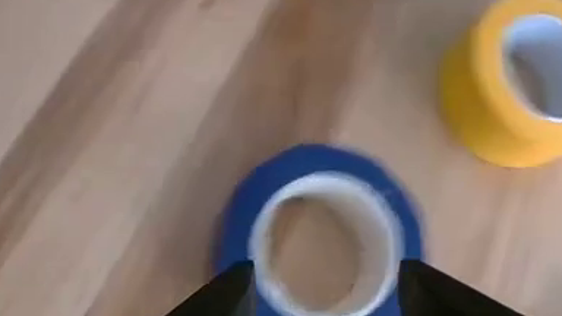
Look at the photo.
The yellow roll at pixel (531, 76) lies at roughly 191 millimetres from the camera.
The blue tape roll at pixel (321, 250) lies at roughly 157 millimetres from the camera.
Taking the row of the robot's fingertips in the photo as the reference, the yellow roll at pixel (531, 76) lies above it.
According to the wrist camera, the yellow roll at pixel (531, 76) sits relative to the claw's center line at 34 millimetres up.
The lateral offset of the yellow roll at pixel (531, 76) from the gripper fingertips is 89 millimetres to the right.
